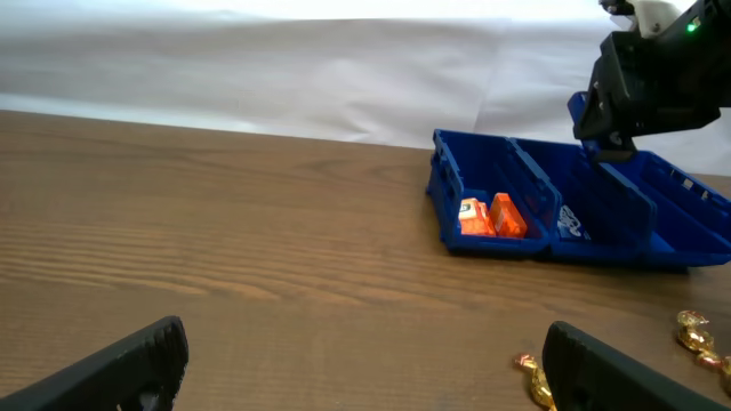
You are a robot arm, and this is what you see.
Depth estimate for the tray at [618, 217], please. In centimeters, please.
40 centimeters
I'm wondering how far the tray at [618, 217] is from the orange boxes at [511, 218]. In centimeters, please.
12 centimeters
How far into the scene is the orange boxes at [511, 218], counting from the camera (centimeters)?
39 centimeters
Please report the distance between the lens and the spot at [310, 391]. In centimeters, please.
26 centimeters
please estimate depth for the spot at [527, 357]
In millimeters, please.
288 millimeters
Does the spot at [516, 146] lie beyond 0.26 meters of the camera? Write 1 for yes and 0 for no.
1
